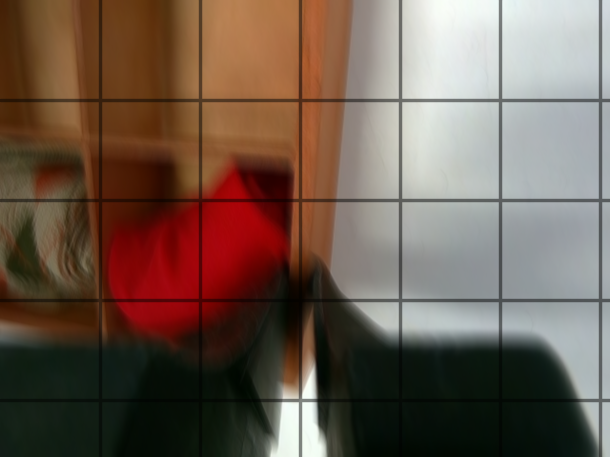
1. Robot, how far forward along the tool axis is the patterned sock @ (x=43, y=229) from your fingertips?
approx. 1.4 cm
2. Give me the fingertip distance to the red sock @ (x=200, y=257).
approx. 3.8 cm
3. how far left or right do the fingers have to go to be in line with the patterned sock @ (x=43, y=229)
left 10.5 cm
